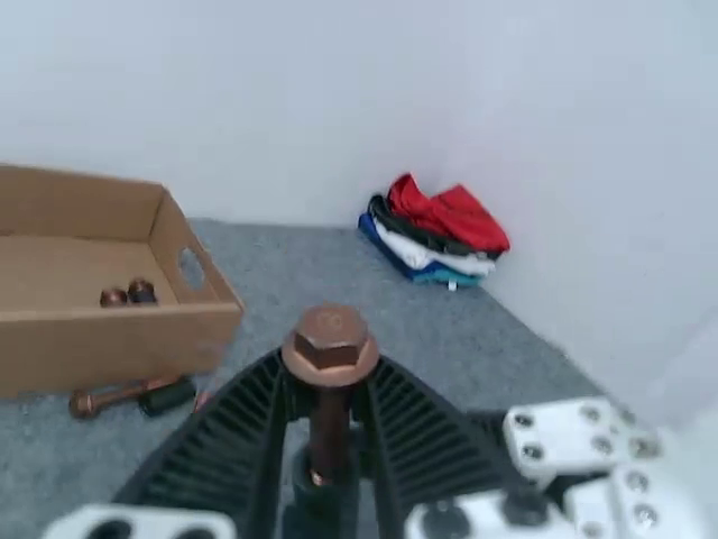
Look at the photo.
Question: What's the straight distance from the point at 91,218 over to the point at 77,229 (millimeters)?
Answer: That's roughly 16mm.

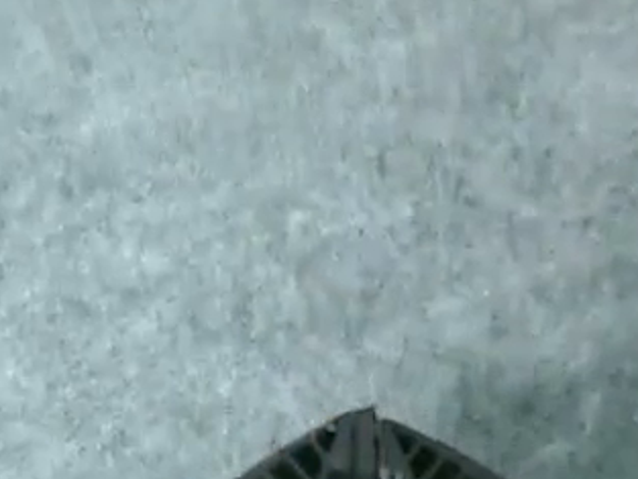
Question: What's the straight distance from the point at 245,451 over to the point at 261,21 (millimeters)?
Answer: That's roughly 116mm.

